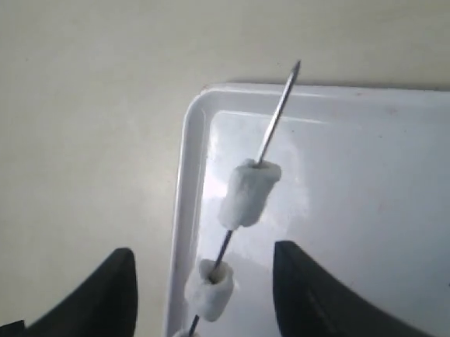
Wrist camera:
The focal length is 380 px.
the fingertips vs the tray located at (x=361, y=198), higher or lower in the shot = lower
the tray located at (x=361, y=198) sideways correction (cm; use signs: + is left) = -8.4
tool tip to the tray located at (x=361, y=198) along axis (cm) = 8.3
